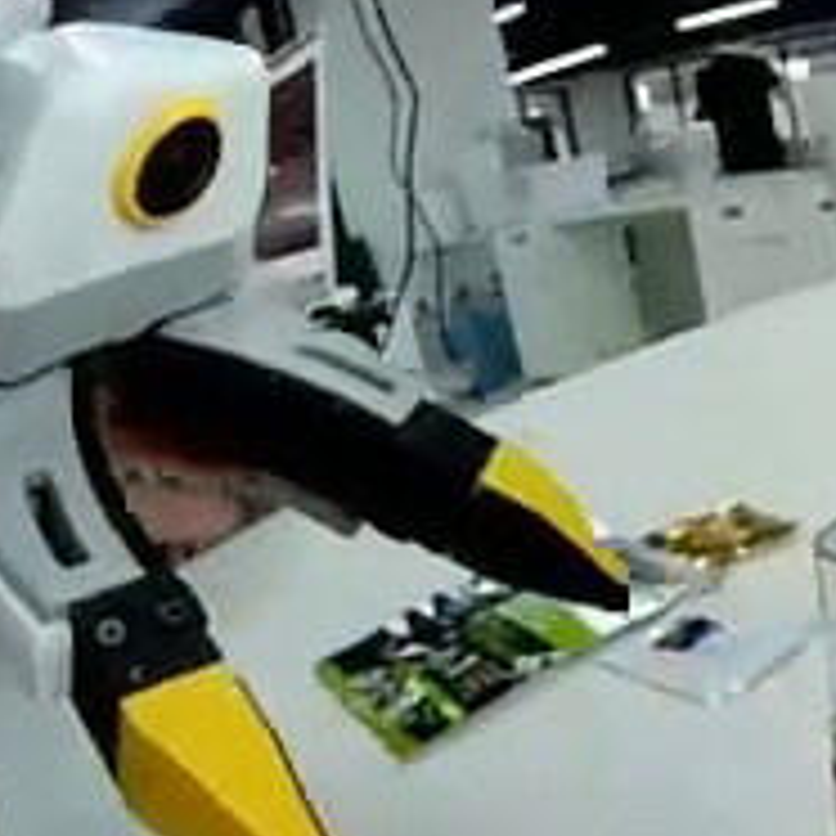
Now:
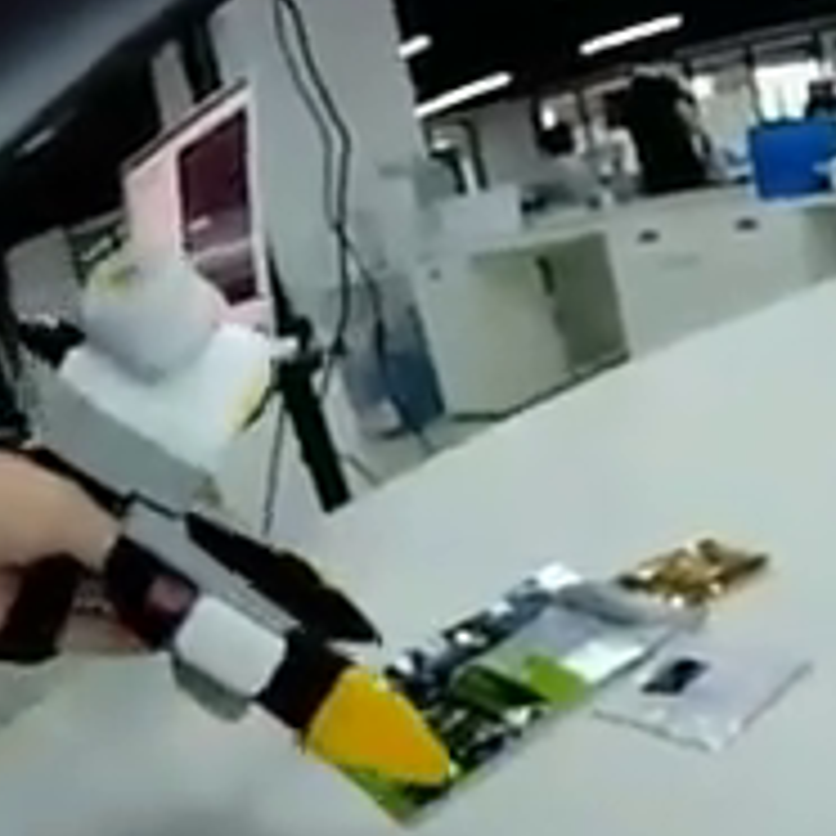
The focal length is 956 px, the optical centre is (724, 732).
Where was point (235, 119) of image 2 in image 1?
[303, 73]
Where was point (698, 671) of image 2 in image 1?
[709, 631]
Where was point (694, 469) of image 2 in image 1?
[739, 436]
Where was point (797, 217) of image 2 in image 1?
out of view
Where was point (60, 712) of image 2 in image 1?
hidden
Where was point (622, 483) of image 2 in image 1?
[666, 446]
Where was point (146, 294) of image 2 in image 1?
moved
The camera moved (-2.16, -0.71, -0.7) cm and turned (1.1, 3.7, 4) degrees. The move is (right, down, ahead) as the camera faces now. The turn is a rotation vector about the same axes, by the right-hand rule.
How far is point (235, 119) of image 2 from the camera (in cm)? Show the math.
In image 1: (303, 73)
Lens distortion: too large to triangulate
Depth by eye ≈ 58.7 cm
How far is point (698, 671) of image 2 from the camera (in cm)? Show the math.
In image 1: (709, 631)
Lens distortion: small
Without the rotation = (709, 631) rotated by (-1.1, -3.7, -4) degrees = (641, 653)
Parallax in x = 641 - 698 = -57 px
Pixels from centre = 641 - 724 = -83 px
Depth = (focal length · move right - pixels from centre · move ahead) / parallax = (956 · (-2.16) - (-83) · (-0.7)) / (-57) = (-2064.96 - 58.1) / (-57) = -2123.06 / (-57) = 37.2 cm
